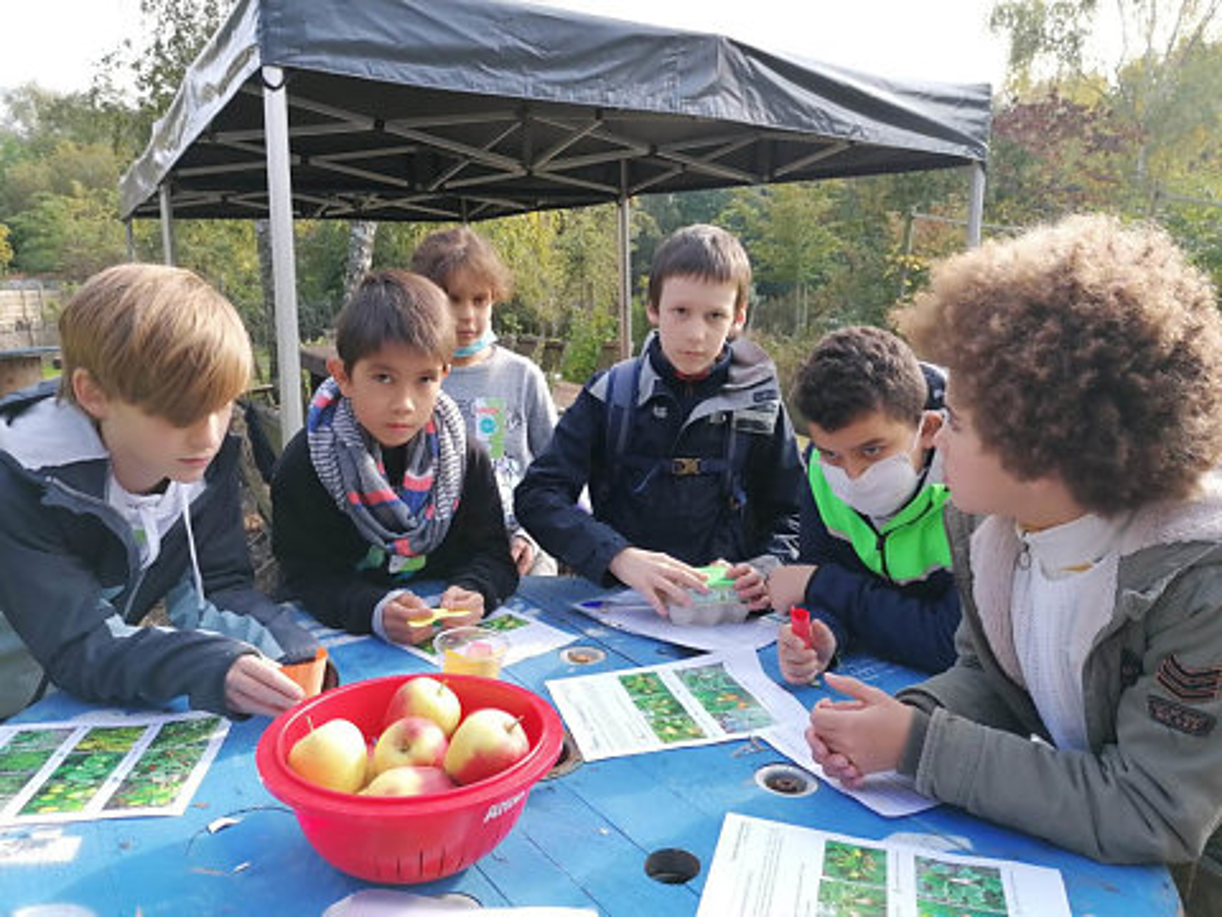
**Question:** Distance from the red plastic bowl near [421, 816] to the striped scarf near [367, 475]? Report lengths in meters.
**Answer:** About 0.724 meters.

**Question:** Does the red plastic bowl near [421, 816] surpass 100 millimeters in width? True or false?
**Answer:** true

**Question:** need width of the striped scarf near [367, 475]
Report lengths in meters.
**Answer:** Looks like 0.223 meters.

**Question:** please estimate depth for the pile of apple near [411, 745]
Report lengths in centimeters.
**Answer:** That's 98.8 centimeters.

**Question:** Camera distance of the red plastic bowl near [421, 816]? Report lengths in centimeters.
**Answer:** Around 90.8 centimeters.

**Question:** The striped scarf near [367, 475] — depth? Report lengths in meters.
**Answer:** It's roughly 1.554 meters from the lens.

